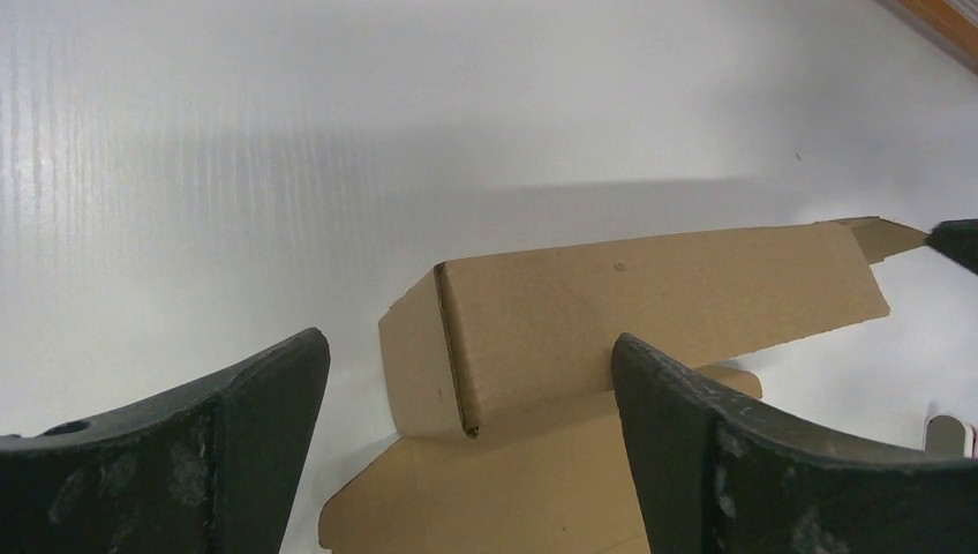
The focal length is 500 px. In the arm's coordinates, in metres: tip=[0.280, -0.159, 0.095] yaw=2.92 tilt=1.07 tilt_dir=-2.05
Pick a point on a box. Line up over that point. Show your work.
Box: pixel (504, 479)
Spot straight below the gripper: (467, 338)
Error right in the picture ≈ 0.058 m
Error up in the picture ≈ -0.068 m
Picture right, in the arm's axes = (cos(yaw), sin(yaw)) = (cos(2.92), sin(2.92)) = (-0.976, 0.220)
Picture up, in the arm's axes = (-sin(yaw), cos(yaw)) = (-0.220, -0.976)
Move = error right * picture right + error up * picture up = 0.058 * (-0.976, 0.220) + (-0.068) * (-0.220, -0.976) = (-0.042, 0.079) m
Goal = tip + move = (0.280, -0.159) + (-0.042, 0.079) = (0.238, -0.080) m
Length of the move = sqrt((-0.042)^2 + 0.079^2) = 0.089 m
Lined up to begin with (within 0.02 m)? 0.089 >= 0.02, so no
